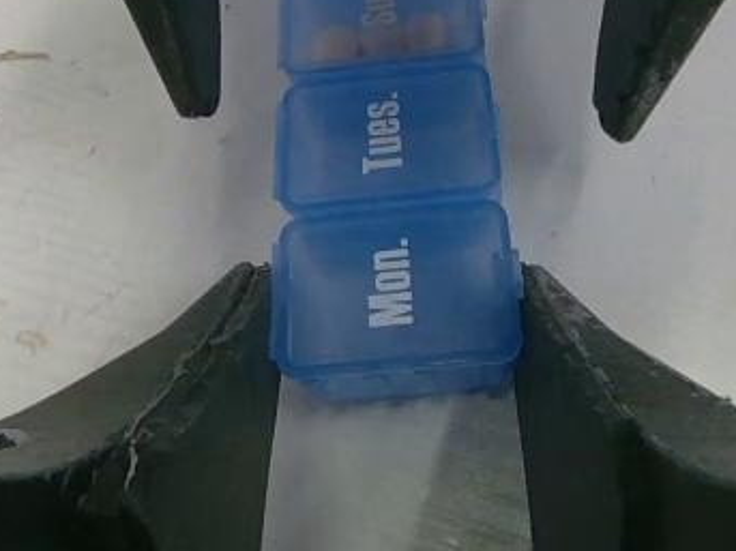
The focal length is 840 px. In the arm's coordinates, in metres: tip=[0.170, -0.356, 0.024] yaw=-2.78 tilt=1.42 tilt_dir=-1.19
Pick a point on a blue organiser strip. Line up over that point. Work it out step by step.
Blue organiser strip: at (393, 260)
Going straight down, the gripper lands at: (398, 286)
Offset right in the image: about 0.001 m
Offset up in the image: about -0.004 m
Image right, in the arm's axes = (cos(yaw), sin(yaw)) = (cos(-2.78), sin(-2.78)) = (-0.935, -0.354)
Image up, in the arm's axes = (-sin(yaw), cos(yaw)) = (0.354, -0.935)
Move = offset right * image right + offset up * image up = 0.001 * (-0.935, -0.354) + (-0.004) * (0.354, -0.935) = (-0.002, 0.003) m
Goal = tip + move = (0.170, -0.356) + (-0.002, 0.003) = (0.168, -0.353) m
Distance to move = sqrt((-0.002)^2 + 0.003^2) = 0.004 m
Lined up before moving (within 0.02 m)? 0.004 < 0.02, so yes
